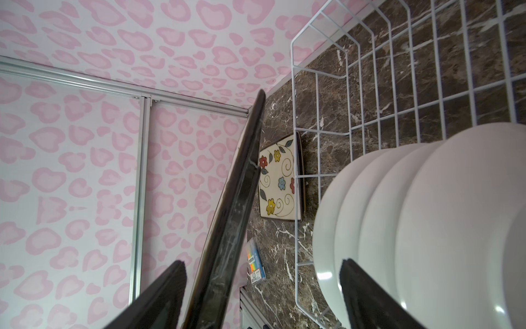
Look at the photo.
[request] From the wrist camera, does the square flowered plate located at (278, 189) show up left or right of the gripper? Tell me briefly.
[reply] Right, that's it.
[request] To aim straight at the dish rack located at (477, 86), how far up or down in the tool frame should the gripper travel, in centimeters? Roughly is fine. Tell me briefly.
[reply] Roughly 7 cm up.
[request] how far is the dish rack located at (477, 86) off the gripper centerline, left or right, in centimeters? Roughly is fine. Tell me briefly.
[reply] Probably 26 cm to the right.
[request] How far forward until the jaws are level with the square flowered plate located at (278, 189), in centimeters? Roughly is fine. Tell me briefly.
[reply] Looks like 39 cm.
